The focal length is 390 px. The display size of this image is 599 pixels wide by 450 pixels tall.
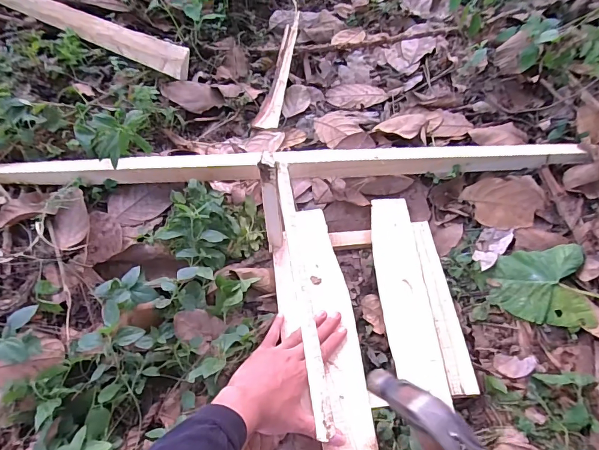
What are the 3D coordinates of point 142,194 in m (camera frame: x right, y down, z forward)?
(-0.254, -0.049, 0.634)

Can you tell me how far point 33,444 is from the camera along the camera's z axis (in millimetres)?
454

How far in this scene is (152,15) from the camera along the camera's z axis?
0.841 m

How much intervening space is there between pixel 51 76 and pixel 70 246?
34.2cm

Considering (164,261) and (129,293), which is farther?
(164,261)

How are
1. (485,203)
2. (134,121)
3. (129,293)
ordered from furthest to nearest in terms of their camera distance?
(485,203) → (134,121) → (129,293)

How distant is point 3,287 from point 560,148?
2.888 feet

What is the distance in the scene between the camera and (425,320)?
56.2 cm

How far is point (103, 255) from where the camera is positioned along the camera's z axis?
0.587 metres

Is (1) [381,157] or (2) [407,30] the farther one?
(2) [407,30]

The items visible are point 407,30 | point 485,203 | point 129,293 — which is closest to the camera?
point 129,293

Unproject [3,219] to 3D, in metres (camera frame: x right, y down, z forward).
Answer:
(-0.429, -0.008, 0.565)

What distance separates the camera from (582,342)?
0.554 m

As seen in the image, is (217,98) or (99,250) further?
(217,98)

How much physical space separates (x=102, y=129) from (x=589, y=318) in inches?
30.45

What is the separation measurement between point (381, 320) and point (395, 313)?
22 millimetres

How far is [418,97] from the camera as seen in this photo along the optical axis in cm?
80.0

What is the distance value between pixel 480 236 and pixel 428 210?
0.093 metres

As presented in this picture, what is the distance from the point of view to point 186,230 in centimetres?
55.2

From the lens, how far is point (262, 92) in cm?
78.5

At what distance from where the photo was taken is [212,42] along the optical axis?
0.842 meters

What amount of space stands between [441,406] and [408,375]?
239 mm

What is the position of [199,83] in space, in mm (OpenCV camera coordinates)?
(-195, -276, 768)
